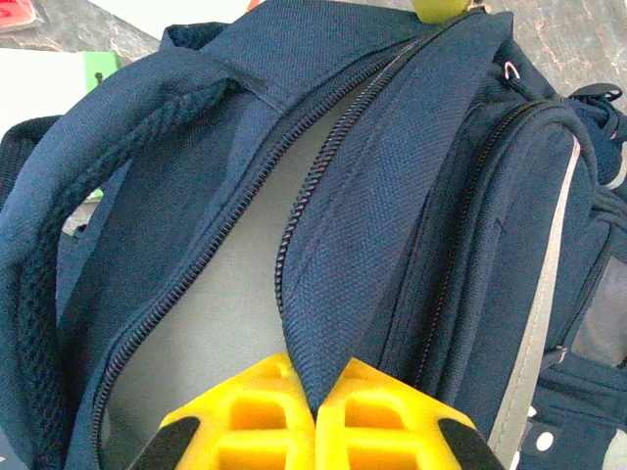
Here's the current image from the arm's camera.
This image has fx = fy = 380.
<question>camera to point (351, 265) distance pls
Answer in inches.</question>
<answer>3.3 inches</answer>
<question>Point (406, 431) or point (88, 183): which one is nearer the camera?</question>
<answer>point (406, 431)</answer>
<question>How far off is point (544, 36) from whoever took this picture in inches?</question>
<answer>14.5 inches</answer>
<question>Check if point (264, 406) is closer to camera than point (118, 48).</question>
<answer>yes</answer>
<question>Point (525, 118) — depth in inches?</question>
<answer>5.3 inches</answer>
